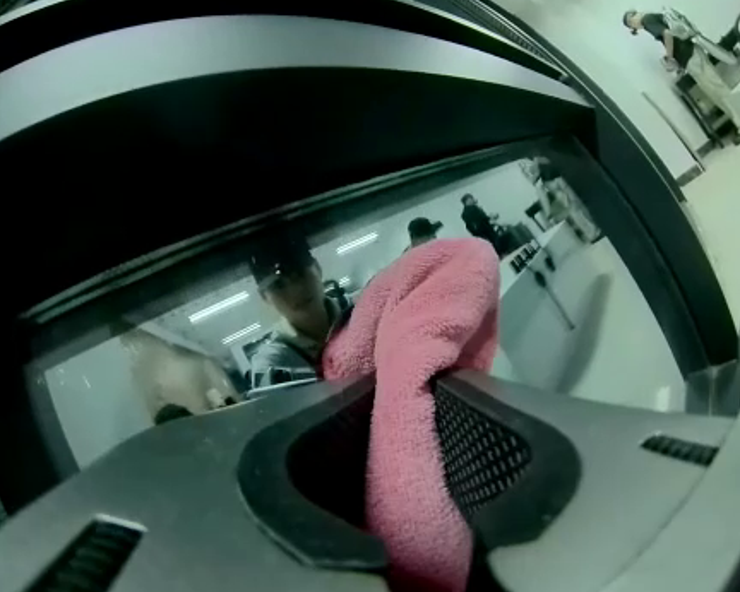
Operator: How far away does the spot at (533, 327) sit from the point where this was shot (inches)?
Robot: 43.9
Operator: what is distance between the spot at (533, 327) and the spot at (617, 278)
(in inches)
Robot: 40.8
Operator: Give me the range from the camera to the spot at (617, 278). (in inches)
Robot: 54.1
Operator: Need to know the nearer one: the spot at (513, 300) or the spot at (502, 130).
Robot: spot at (502, 130)
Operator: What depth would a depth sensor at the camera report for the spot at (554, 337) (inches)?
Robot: 44.9
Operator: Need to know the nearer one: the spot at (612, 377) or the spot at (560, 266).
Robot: spot at (612, 377)
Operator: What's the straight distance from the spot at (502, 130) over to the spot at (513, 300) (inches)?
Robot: 43.5
